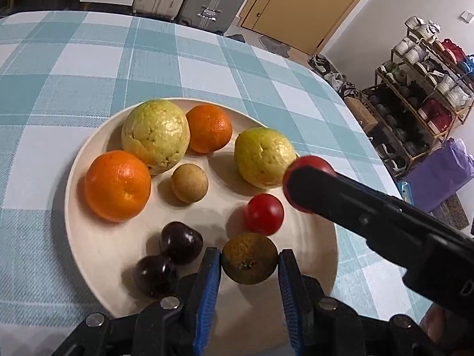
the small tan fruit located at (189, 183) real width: 0.03 meters
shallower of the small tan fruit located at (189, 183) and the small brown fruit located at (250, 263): the small brown fruit
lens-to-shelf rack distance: 1.27 meters
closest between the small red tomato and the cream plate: the cream plate
